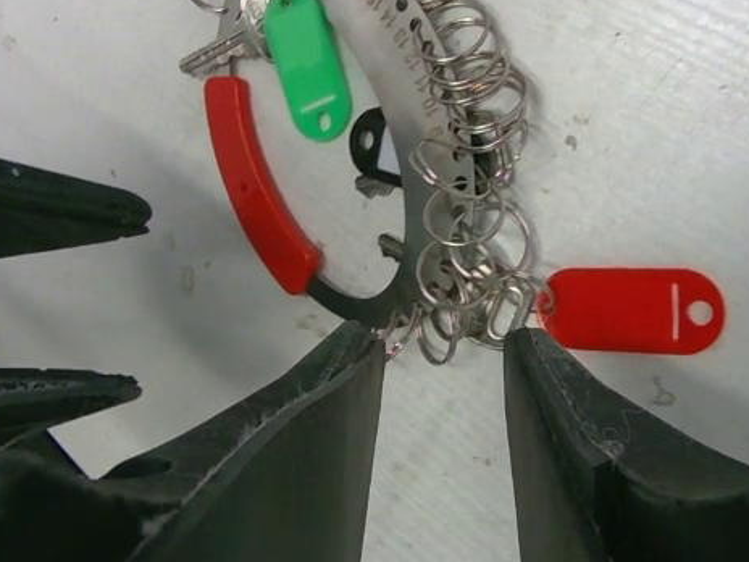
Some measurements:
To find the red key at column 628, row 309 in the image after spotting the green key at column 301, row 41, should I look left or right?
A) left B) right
B
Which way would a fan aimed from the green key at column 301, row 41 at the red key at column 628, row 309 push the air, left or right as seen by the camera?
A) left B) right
B
